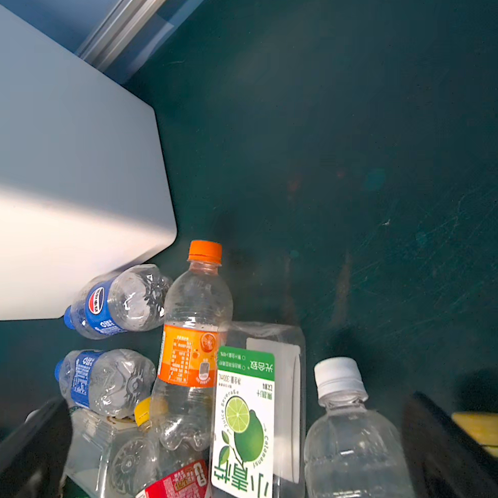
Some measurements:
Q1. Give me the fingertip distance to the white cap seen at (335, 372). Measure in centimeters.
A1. Estimated at 15.9 cm.

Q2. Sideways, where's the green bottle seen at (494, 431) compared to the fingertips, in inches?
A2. Around 5.6 in right.

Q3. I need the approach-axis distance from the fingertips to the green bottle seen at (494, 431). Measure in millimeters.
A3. About 49 mm.

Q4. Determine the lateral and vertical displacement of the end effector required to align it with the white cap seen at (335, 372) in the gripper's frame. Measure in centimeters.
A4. Shift 7.7 cm right and 9.9 cm down.

